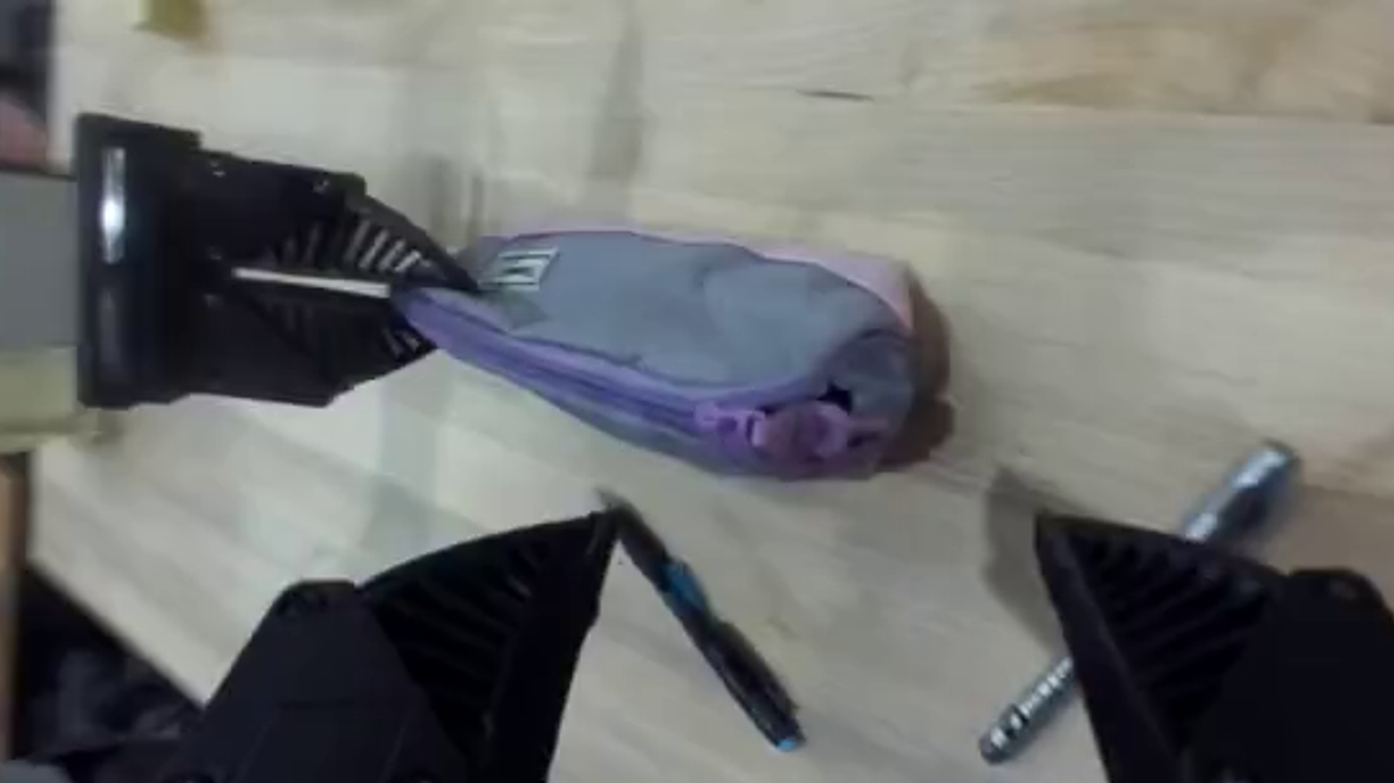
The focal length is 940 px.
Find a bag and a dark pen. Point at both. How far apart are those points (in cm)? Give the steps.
Bag: pixel (722, 347), depth ≈ 29.6 cm
Dark pen: pixel (740, 668), depth ≈ 38.8 cm
Offset across the image ≈ 12.3 cm
Depth offset = 38.8 − 29.6 = 9.2 cm
Distance = √(offset across the image² + depth offset²) = √(12.3² + 9.2²) = 15.4 cm
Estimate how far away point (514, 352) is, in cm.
31.8
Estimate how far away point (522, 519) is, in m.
0.47
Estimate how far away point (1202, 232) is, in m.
0.29
